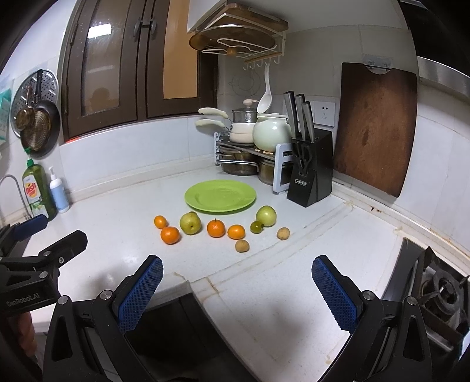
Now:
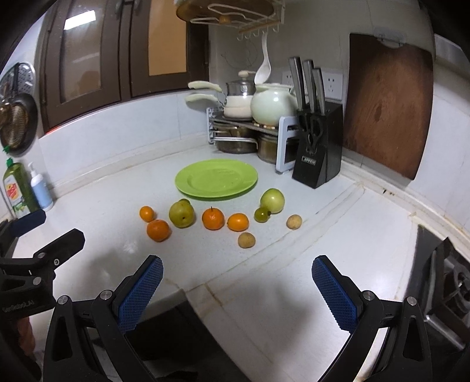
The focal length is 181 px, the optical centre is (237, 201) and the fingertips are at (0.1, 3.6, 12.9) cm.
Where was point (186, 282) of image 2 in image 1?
[191, 275]
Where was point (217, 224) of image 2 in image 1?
[219, 232]
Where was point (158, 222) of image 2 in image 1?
[170, 228]
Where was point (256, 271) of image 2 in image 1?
[248, 270]
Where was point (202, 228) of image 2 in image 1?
[207, 235]
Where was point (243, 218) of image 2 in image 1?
[240, 228]
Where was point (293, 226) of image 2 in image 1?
[281, 237]
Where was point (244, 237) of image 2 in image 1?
[239, 243]
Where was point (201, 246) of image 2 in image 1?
[205, 249]
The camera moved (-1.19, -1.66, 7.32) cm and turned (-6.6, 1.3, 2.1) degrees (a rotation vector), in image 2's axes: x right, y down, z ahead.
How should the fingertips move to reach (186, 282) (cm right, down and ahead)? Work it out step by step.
Match in image 1: (191, 275)
Lens distortion: noticeable, but triangulation still works here
Without the rotation = (191, 275) rotated by (6.6, -1.3, -2.1) degrees = (191, 254)
Parallax in y = 254 − 282 = -28 px
Pixels from centre = 254 − 201 = 53 px
Depth = (focal length × move down − pixels from centre × move ahead) / parallax = (181 × (-1.66) − 53 × 7.32) / (-28) = (-300.46 − 387.96) / (-28) = -688.42 / (-28) = 24.6 cm
Right of the camera ≈ -7.8 cm
Down from the camera ≈ 12.1 cm
Offset = (right, down, depth) − fingertips = (-7.8, 12.1, 24.6) − (0.1, 3.6, 12.9) = (-7.9, 8.5, 11.7) cm
Is that point where the fingertips would close? no
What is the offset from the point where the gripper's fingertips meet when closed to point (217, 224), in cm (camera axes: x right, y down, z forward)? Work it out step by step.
Match in image 1: (219, 232)
Lens distortion: small
Without the rotation = (219, 232) rotated by (6.6, -1.3, -2.1) degrees = (216, 212)
Parallax in y = 212 − 224 = -12 px
Pixels from centre = 212 − 201 = 11 px
Depth = (focal length × move down − pixels from centre × move ahead) / parallax = (181 × (-1.66) − 11 × 7.32) / (-12) = (-300.46 − 80.52) / (-12) = -380.98 / (-12) = 31.7 cm
Right of the camera ≈ -3.6 cm
Down from the camera ≈ 3.9 cm
Offset = (right, down, depth) − fingertips = (-3.6, 3.9, 31.7) − (0.1, 3.6, 12.9) = (-3.7, 0.3, 18.8) cm
Is that point where the fingertips would close? no
